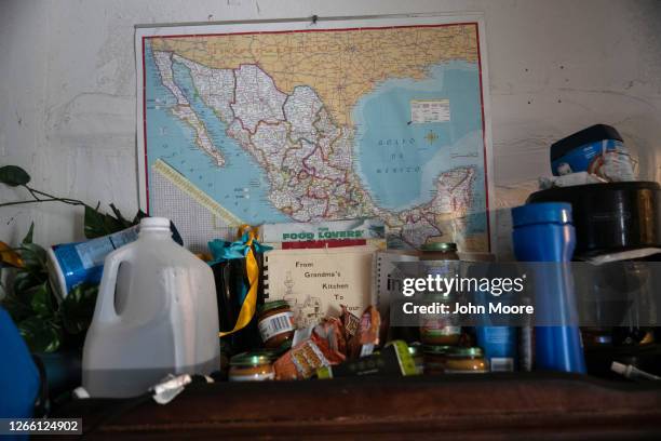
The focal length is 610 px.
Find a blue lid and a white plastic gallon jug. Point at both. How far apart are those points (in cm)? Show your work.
Blue lid: pixel (541, 213), depth ≈ 87.4 cm
White plastic gallon jug: pixel (151, 317), depth ≈ 86.1 cm
Difference in the image plane ≈ 57.0 cm
Depth difference = 87.4 − 86.1 = 1.3 cm
Distance = √(difference in the image plane² + depth difference²) = √(57.0² + 1.3²) = 57.0 cm
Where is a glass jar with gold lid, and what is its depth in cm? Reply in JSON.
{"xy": [466, 361], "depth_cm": 82.5}
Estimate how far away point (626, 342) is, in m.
0.917
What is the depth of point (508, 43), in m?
1.205
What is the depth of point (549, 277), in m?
0.880
